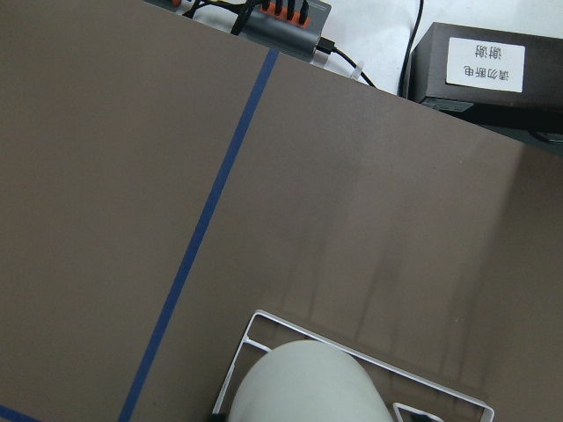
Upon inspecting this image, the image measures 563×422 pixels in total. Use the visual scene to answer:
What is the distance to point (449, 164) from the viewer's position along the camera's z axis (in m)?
0.380

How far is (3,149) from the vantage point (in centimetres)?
37.9

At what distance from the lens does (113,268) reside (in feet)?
1.224

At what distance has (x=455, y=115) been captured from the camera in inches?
17.90

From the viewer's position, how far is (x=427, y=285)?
37.4 centimetres

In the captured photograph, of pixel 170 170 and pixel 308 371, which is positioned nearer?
pixel 308 371

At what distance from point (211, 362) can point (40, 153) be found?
0.824 feet

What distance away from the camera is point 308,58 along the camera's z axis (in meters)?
0.469

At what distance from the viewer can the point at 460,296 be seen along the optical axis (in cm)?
37.4

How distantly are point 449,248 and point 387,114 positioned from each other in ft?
0.450

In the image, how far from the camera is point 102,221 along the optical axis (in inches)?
14.80

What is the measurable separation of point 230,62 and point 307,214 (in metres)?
0.161

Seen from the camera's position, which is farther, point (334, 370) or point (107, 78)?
point (107, 78)

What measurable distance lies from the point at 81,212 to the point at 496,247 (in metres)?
0.386

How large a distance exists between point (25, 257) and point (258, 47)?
0.291 metres

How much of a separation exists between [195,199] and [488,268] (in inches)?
10.96

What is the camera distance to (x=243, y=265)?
37.4 cm

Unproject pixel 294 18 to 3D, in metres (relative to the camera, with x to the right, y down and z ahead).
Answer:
(0.013, -0.216, 0.460)

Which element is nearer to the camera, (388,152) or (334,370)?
(334,370)

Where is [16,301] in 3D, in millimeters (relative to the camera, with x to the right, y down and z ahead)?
(-244, 85, 371)

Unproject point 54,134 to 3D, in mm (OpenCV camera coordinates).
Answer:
(-213, -71, 381)
